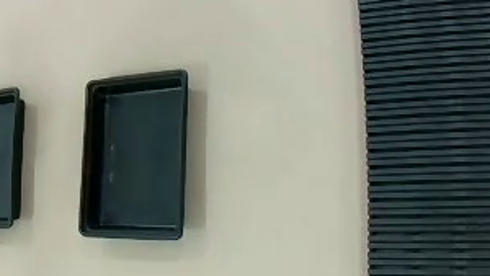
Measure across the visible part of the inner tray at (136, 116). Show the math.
Real span ≈ 12.6 cm
Edge pixels: (83, 152), (185, 155)
Apparent span = √((185 - 83)² + (155 - 152)²) = 102 px
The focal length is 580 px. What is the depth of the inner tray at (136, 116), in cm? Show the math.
Distance from the camera = focal length × real span / apparent span = 580 × 12.6 / 102 = 71.6 cm
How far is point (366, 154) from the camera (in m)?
0.540
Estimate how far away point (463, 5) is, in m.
0.491
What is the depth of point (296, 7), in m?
0.598
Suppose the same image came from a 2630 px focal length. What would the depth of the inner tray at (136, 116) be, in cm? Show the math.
Distance from the camera = focal length × real span / apparent span = 2630 × 12.6 / 102 = 324.9 cm
